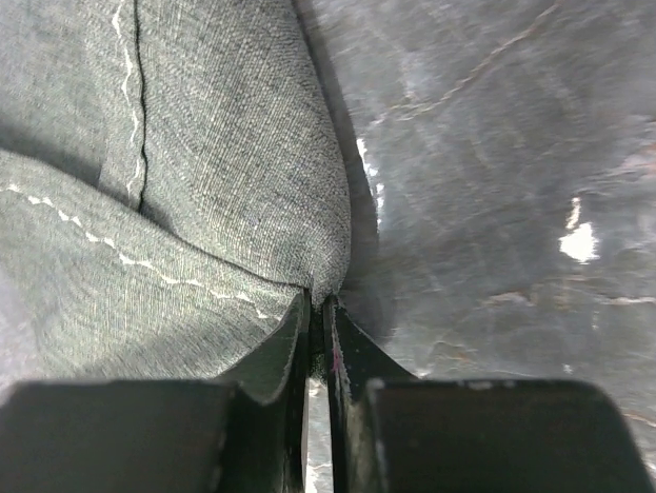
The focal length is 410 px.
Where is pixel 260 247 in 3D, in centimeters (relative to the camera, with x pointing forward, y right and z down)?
(15.0, -2.5, 0.0)

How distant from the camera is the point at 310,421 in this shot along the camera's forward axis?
0.603 feet

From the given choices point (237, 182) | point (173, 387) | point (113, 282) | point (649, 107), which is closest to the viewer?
point (173, 387)

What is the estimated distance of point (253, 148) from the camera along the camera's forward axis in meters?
0.14

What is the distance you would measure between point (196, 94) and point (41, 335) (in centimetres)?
17.9

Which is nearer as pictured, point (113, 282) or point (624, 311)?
point (624, 311)

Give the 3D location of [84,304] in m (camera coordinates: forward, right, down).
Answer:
(0.202, -0.121, 0.029)

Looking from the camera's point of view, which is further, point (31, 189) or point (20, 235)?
point (20, 235)

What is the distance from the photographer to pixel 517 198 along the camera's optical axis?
4.65 inches

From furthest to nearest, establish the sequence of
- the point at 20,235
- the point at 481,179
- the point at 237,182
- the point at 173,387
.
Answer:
the point at 20,235 → the point at 237,182 → the point at 481,179 → the point at 173,387

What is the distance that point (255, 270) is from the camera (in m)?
0.15

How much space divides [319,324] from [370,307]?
0.067 ft

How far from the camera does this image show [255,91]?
0.14 m

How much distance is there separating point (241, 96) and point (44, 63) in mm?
113

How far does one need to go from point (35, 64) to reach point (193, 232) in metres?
0.11

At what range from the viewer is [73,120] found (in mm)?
185

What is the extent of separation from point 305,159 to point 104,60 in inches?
3.77

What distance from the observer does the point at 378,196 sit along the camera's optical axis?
136 millimetres

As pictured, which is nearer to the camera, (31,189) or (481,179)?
(481,179)

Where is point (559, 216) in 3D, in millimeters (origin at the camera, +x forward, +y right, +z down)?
(115, 65, -8)

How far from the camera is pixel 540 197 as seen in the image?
116 mm

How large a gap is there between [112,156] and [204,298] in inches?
2.84

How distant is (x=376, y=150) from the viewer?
0.13 metres
